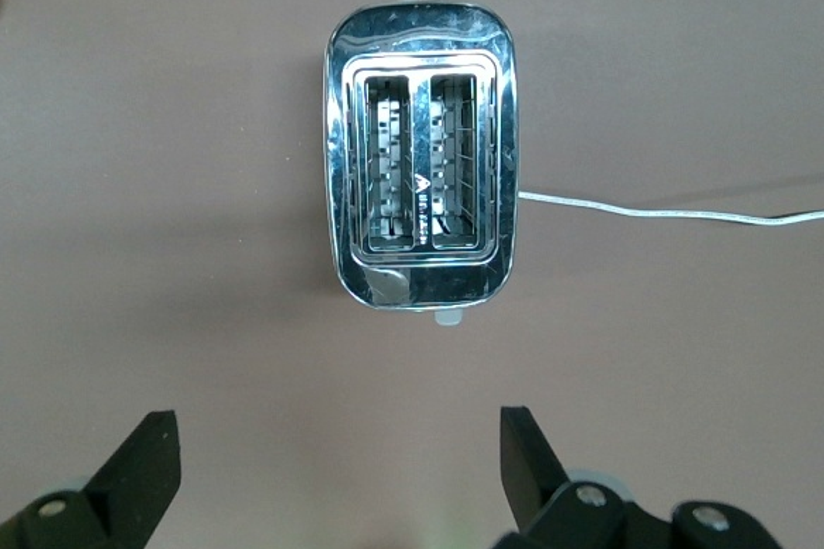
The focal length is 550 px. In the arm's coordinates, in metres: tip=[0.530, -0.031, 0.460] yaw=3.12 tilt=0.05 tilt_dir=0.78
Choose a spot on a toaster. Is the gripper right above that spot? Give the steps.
Toaster: pixel (421, 175)
Spot straight below the gripper: (372, 237)
Offset right in the picture ~ 0.040 m
Offset up in the picture ~ 0.051 m
Picture right, in the arm's axes = (cos(yaw), sin(yaw)) = (cos(3.12), sin(3.12)) = (-1.000, 0.022)
Picture up, in the arm's axes = (-sin(yaw), cos(yaw)) = (-0.022, -1.000)
Move = offset right * picture right + offset up * picture up = 0.040 * (-1.000, 0.022) + 0.051 * (-0.022, -1.000) = (-0.041, -0.050) m
Goal = tip + move = (0.530, -0.031) + (-0.041, -0.050) = (0.489, -0.081) m
Length of the move = sqrt((-0.041)**2 + (-0.050)**2) = 0.065 m
Lined up (within 0.02 m)? 0.065 >= 0.02, so no
